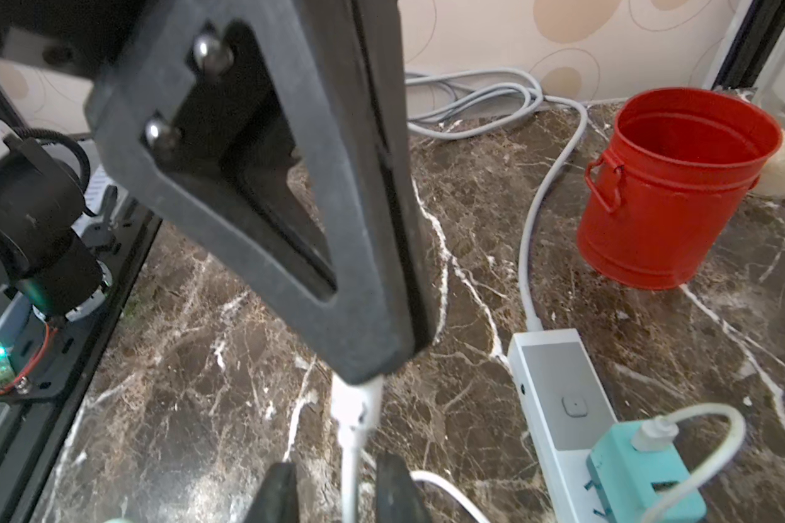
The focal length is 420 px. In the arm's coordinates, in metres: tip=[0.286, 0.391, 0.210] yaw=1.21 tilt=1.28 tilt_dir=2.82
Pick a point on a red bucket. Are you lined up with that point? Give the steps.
Red bucket: pixel (678, 184)
Spot straight below the gripper: (337, 479)
Gap right in the picture ≈ 0.215 m
Gap up in the picture ≈ 0.193 m
Picture right, in the arm's axes = (cos(yaw), sin(yaw)) = (cos(1.21), sin(1.21)) = (0.353, 0.936)
Picture up, in the arm's axes = (-sin(yaw), cos(yaw)) = (-0.936, 0.353)
Move = gap right × picture right + gap up × picture up = 0.215 × (0.353, 0.936) + 0.193 × (-0.936, 0.353) = (-0.105, 0.269) m
Target = tip + move = (0.286, 0.391) + (-0.105, 0.269) = (0.181, 0.660) m
Distance to move = √((-0.105)² + 0.269²) = 0.289 m
Lined up (within 0.02 m)? 0.289 ≥ 0.02, so no
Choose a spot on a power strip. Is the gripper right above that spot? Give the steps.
Power strip: pixel (565, 404)
Spot straight below the gripper: (337, 479)
Gap right in the picture ≈ 0.122 m
Gap up in the picture ≈ 0.091 m
Picture right, in the arm's axes = (cos(yaw), sin(yaw)) = (cos(1.21), sin(1.21)) = (0.353, 0.936)
Picture up, in the arm's axes = (-sin(yaw), cos(yaw)) = (-0.936, 0.353)
Move = gap right × picture right + gap up × picture up = 0.122 × (0.353, 0.936) + 0.091 × (-0.936, 0.353) = (-0.042, 0.146) m
Target = tip + move = (0.286, 0.391) + (-0.042, 0.146) = (0.244, 0.537) m
Distance to move = √((-0.042)² + 0.146²) = 0.152 m
Lined up (within 0.02 m)? 0.152 ≥ 0.02, so no
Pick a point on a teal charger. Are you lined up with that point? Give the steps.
Teal charger: pixel (632, 475)
Spot straight below the gripper: (337, 479)
Gap right in the picture ≈ 0.121 m
Gap up in the picture ≈ 0.038 m
Picture right, in the arm's axes = (cos(yaw), sin(yaw)) = (cos(1.21), sin(1.21)) = (0.353, 0.936)
Picture up, in the arm's axes = (-sin(yaw), cos(yaw)) = (-0.936, 0.353)
Move = gap right × picture right + gap up × picture up = 0.121 × (0.353, 0.936) + 0.038 × (-0.936, 0.353) = (0.007, 0.127) m
Target = tip + move = (0.286, 0.391) + (0.007, 0.127) = (0.293, 0.518) m
Distance to move = √(0.007² + 0.127²) = 0.127 m
Lined up (within 0.02 m)? 0.127 ≥ 0.02, so no
